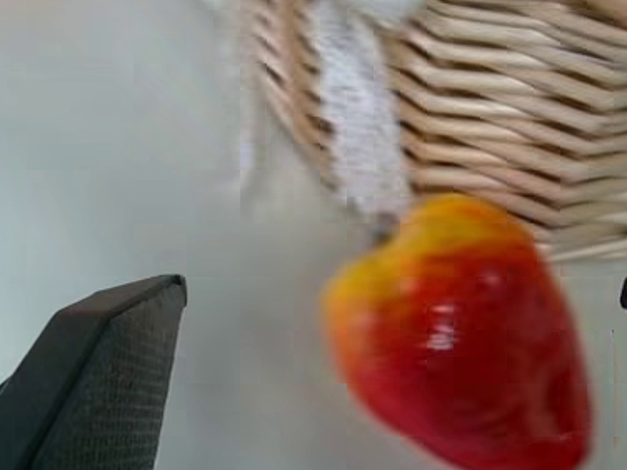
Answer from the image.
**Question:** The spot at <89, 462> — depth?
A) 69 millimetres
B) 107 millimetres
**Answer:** A) 69 millimetres

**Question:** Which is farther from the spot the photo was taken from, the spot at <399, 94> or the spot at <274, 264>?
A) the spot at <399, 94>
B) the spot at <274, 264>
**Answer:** B) the spot at <274, 264>

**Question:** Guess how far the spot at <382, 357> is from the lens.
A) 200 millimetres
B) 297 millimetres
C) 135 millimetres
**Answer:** C) 135 millimetres

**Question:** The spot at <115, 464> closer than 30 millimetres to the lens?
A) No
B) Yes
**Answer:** A) No

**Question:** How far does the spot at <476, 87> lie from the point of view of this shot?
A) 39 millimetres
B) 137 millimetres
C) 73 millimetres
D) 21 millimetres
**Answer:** B) 137 millimetres

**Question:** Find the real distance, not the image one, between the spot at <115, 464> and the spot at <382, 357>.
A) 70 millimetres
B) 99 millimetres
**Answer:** A) 70 millimetres

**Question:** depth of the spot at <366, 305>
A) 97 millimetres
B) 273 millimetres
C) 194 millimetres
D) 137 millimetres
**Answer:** D) 137 millimetres

